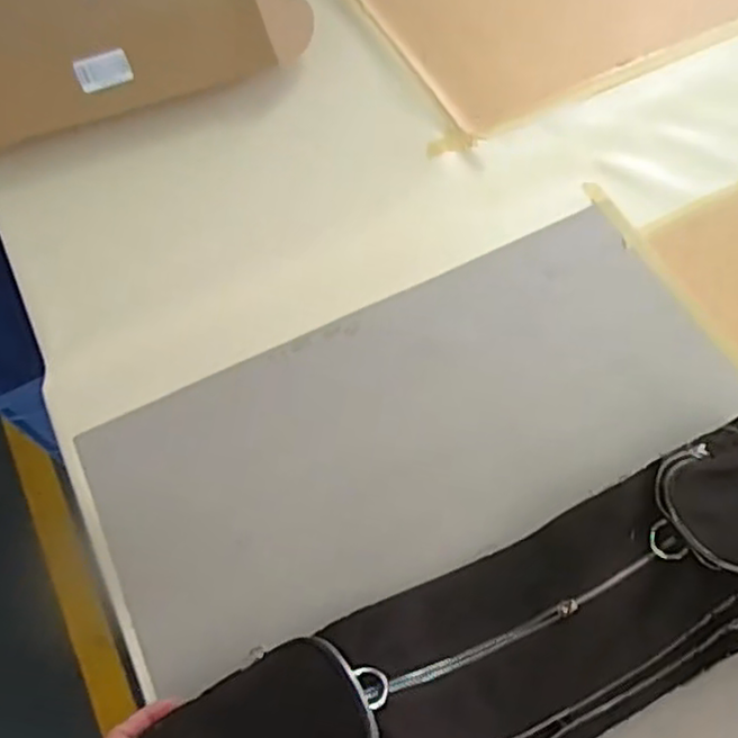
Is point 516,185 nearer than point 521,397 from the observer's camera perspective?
No

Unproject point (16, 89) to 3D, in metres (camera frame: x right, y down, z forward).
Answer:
(-0.328, -0.262, 0.723)

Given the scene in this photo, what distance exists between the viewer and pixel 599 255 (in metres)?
0.68

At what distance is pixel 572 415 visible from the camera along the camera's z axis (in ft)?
1.90

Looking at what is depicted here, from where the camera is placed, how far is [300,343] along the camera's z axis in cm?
65.8

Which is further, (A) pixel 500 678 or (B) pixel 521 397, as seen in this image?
(B) pixel 521 397

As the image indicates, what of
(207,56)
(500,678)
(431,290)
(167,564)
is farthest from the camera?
(207,56)

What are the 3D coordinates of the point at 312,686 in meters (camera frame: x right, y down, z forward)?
(-0.034, 0.198, 0.473)

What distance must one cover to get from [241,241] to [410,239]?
16.0 centimetres

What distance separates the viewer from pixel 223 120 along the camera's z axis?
0.75 m

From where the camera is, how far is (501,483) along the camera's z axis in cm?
57.4

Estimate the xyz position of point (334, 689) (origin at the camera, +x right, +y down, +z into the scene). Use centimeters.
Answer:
(-2.0, 19.9, 47.1)

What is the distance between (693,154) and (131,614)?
2.123 feet

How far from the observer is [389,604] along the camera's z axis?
21.37 inches

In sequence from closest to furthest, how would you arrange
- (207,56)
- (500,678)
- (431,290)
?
(500,678)
(431,290)
(207,56)

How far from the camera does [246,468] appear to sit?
606 mm

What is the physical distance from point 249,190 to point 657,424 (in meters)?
0.43

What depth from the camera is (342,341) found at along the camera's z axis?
0.66 meters

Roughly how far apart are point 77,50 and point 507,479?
1.877ft

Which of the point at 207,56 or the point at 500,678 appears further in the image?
the point at 207,56

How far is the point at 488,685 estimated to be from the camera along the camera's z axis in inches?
19.81

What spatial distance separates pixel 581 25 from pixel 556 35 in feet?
0.10

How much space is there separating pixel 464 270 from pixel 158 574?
364 millimetres
